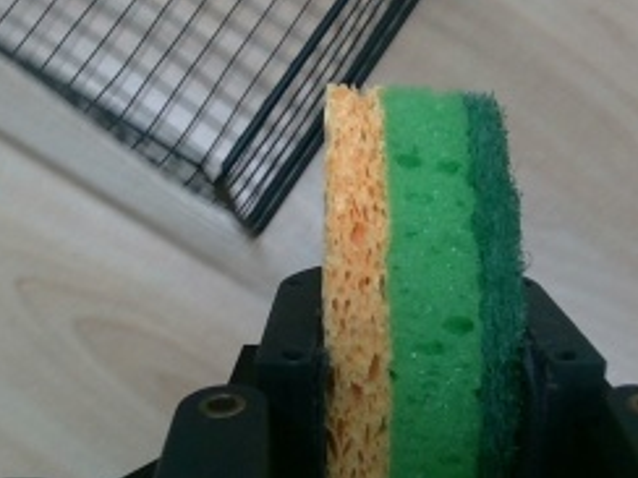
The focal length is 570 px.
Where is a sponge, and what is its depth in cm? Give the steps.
Position in the image: (422, 254)
Opposite edges: (324, 337), (517, 339)
Span in pixels = √((517 − 324)² + (339 − 337)²) = 193 px
True span ≈ 2.7 cm
Distance = focal length × true span / span in pixels = 570 × 2.7 / 193 = 8.0 cm
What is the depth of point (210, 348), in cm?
21.6
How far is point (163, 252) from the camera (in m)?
0.221
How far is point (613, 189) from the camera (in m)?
0.230
